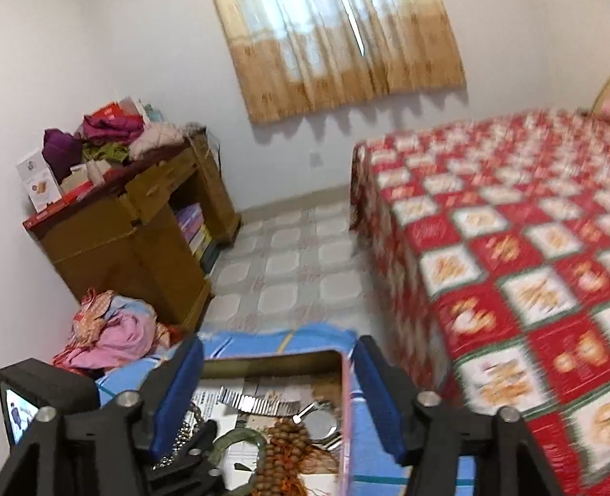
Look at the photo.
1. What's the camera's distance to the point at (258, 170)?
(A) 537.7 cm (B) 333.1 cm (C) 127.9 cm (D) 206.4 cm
D
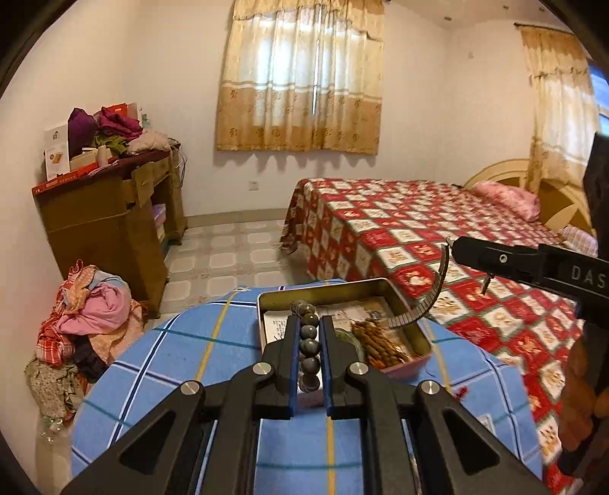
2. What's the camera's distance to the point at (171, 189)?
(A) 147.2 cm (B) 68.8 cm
A
